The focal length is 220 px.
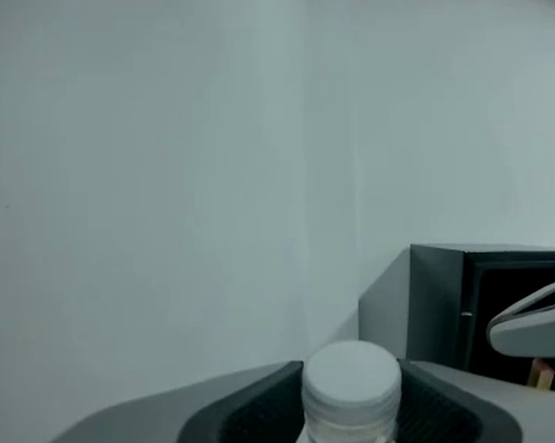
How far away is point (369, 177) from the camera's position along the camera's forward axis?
2.082 ft

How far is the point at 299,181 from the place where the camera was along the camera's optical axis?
62.2 cm

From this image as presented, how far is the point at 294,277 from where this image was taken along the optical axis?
1.778 ft

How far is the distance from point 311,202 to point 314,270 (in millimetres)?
198

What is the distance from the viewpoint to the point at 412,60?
0.601 metres

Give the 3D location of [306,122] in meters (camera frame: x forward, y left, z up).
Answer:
(0.655, -0.076, 0.307)

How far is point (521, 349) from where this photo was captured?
2.55 inches

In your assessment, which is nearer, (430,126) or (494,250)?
(494,250)

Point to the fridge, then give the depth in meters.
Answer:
(435, 311), 0.353 meters

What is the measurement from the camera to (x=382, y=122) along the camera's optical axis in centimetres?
62.8

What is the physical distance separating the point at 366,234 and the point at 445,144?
0.406 m

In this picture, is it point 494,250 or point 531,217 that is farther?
point 531,217

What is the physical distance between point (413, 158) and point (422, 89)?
265 millimetres

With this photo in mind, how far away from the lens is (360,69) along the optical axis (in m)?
0.659

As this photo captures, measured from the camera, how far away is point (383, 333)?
590 millimetres

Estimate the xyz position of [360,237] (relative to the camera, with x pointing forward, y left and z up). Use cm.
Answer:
(63.5, -25.5, -4.5)

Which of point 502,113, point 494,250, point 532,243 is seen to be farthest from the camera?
point 502,113

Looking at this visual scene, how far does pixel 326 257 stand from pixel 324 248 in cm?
2.6
